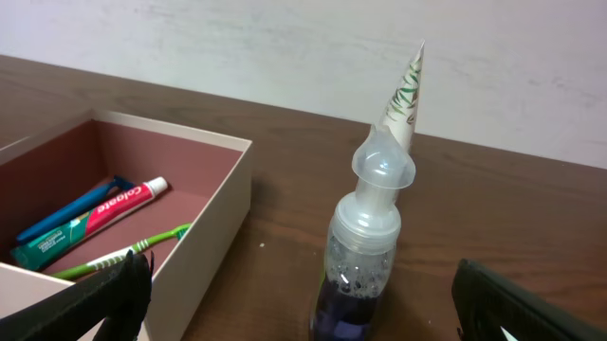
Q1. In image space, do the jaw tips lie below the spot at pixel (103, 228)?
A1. yes

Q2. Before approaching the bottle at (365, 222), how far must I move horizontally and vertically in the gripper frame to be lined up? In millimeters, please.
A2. right: 36, then down: 28

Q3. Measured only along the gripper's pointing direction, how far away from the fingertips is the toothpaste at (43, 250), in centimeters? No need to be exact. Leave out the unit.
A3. 14

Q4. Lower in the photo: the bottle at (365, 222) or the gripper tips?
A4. the gripper tips

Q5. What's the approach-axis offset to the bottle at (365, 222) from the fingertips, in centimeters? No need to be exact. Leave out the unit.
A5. 7

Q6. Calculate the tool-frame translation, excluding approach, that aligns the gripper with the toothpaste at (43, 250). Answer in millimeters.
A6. left: 229, then down: 107

